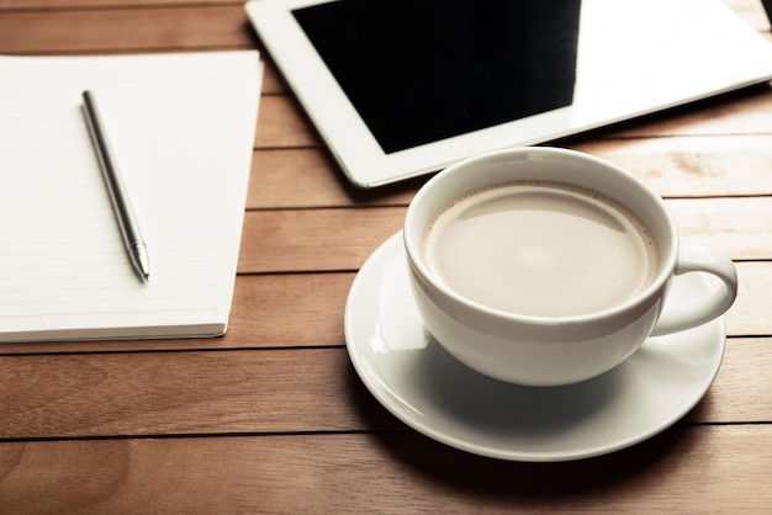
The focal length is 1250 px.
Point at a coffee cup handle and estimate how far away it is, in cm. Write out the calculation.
Position in the image: (701, 303)
Edge pixels: (675, 332), (723, 254)
Span in the image = √((723 − 675)² + (332 − 254)²) = 92 px
Real span ≈ 3.5 cm
Depth = focal length × real span ÷ span in the image = 1250 × 3.5 ÷ 92 = 47.6 cm
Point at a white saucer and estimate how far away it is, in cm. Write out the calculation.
Position in the image: (519, 407)
Edge pixels: (349, 351), (693, 403)
Span in the image = √((693 − 349)² + (403 − 351)²) = 348 px
Real span ≈ 13.7 cm
Depth = focal length × real span ÷ span in the image = 1250 × 13.7 ÷ 348 = 49.2 cm
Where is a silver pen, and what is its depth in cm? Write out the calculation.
Position in the image: (117, 190)
Edge pixels: (85, 91), (147, 279)
Span in the image = √((147 − 85)² + (279 − 91)²) = 198 px
Real span ≈ 9.6 cm
Depth = focal length × real span ÷ span in the image = 1250 × 9.6 ÷ 198 = 60.6 cm
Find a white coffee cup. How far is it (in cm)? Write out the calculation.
Position in the image: (556, 333)
Edge pixels: (408, 261), (734, 293)
Span in the image = √((734 − 408)² + (293 − 261)²) = 328 px
Real span ≈ 12.4 cm
Depth = focal length × real span ÷ span in the image = 1250 × 12.4 ÷ 328 = 47.3 cm
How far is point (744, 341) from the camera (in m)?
0.527
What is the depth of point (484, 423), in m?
0.481
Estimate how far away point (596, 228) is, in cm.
51.8
